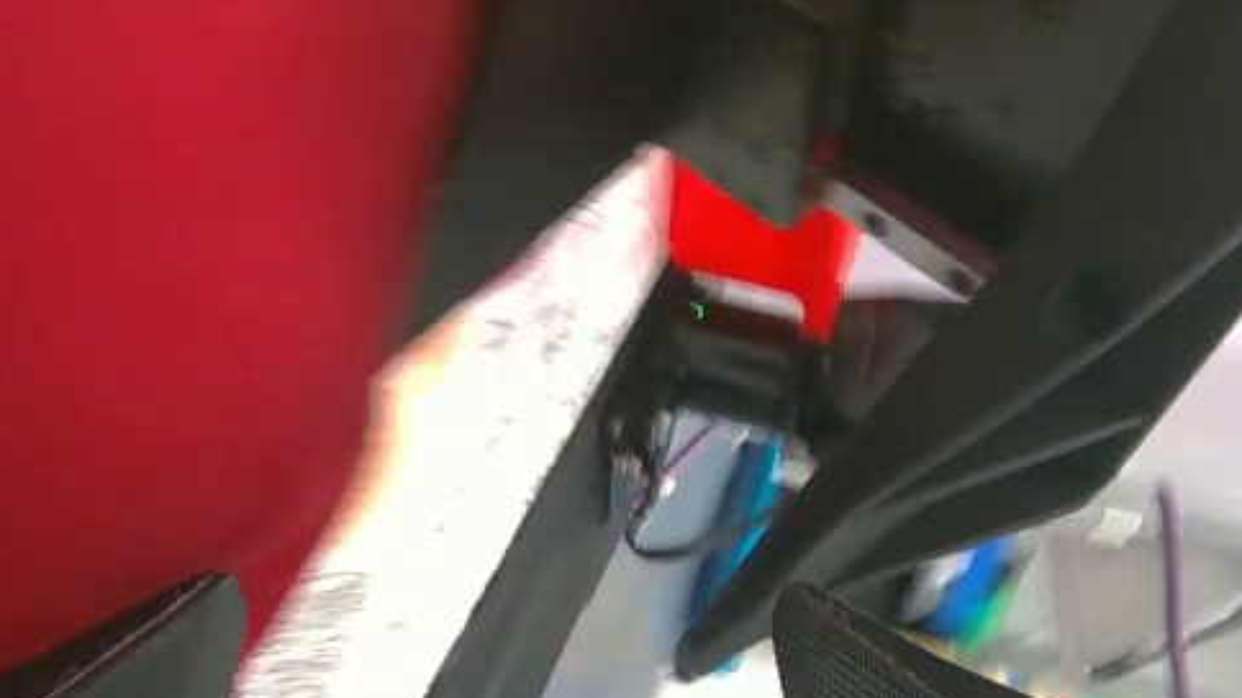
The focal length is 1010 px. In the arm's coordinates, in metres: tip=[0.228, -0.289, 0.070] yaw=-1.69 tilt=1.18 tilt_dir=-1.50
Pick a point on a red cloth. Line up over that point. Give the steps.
Red cloth: pixel (78, 132)
Spot straight below the gripper: (157, 491)
Error right in the image ≈ -0.013 m
Error up in the image ≈ 0.068 m
Image right, in the arm's axes = (cos(yaw), sin(yaw)) = (cos(-1.69), sin(-1.69)) = (-0.119, -0.993)
Image up, in the arm's axes = (-sin(yaw), cos(yaw)) = (0.993, -0.119)
Move = error right × image right + error up × image up = -0.013 × (-0.119, -0.993) + 0.068 × (0.993, -0.119) = (0.069, 0.005) m
Goal = tip + move = (0.228, -0.289) + (0.069, 0.005) = (0.297, -0.284) m
Distance to move = √(0.069² + 0.005²) = 0.069 m
Lined up already (within 0.02 m)? 0.069 ≥ 0.02, so no
